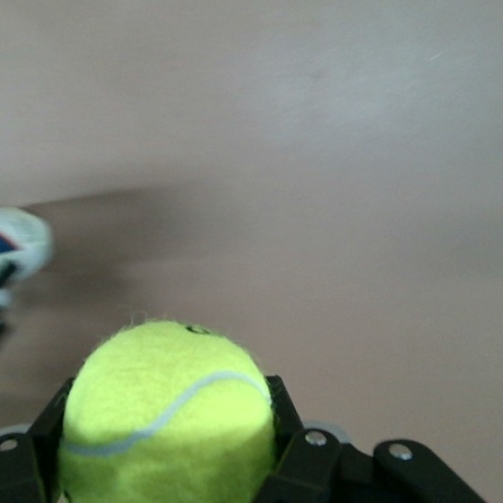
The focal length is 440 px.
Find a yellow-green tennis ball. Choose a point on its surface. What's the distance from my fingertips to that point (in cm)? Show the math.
Where the fingertips would meet: at (174, 392), depth ≈ 16.4 cm
Yellow-green tennis ball: at (168, 412), depth ≈ 11.0 cm
Ahead = object depth - fingertip depth = 11.0 - 16.4 = -5.4 cm
Right of the fingertips ≈ 0.2 cm
Down from the fingertips ≈ -1.5 cm
Distance = √(ahead² + right² + down²) = √((-5.4)² + 0.2² + (-1.5)²) = 5.6 cm
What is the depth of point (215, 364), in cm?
12.5
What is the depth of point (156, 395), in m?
0.113
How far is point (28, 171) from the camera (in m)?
0.451
